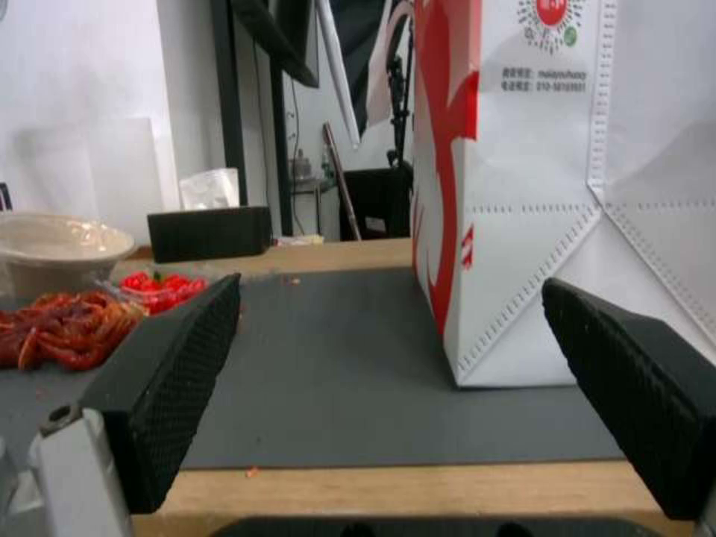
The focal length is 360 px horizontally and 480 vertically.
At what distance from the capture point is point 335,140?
272.3 centimetres

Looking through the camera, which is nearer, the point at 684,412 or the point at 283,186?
the point at 684,412

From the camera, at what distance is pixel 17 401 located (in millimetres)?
299

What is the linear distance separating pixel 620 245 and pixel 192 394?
255 mm

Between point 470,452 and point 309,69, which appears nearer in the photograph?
point 470,452

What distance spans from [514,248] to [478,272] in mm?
25

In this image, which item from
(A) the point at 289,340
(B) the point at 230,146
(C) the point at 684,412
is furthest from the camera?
(B) the point at 230,146

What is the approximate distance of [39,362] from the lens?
34.8 cm

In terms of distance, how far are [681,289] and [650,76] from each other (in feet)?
0.34

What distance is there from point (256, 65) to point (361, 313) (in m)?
1.00

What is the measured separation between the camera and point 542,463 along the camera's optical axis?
186 millimetres

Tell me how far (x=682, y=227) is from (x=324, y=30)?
119.3 cm

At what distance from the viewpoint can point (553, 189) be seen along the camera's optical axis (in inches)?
8.90

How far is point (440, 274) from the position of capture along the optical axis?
0.977 ft

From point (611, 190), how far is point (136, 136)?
856 mm

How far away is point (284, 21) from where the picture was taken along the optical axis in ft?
3.33

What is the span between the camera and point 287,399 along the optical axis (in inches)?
10.51

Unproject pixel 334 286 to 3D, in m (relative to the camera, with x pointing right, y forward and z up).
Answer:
(-0.037, 0.519, -0.021)

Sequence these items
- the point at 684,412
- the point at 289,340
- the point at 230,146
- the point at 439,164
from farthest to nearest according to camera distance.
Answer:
the point at 230,146 > the point at 289,340 > the point at 439,164 > the point at 684,412

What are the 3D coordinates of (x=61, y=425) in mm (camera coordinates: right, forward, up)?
(-54, 64, -22)

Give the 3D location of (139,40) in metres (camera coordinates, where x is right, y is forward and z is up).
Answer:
(-0.485, 0.782, 0.374)

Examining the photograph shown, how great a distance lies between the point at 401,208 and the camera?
251.4 centimetres
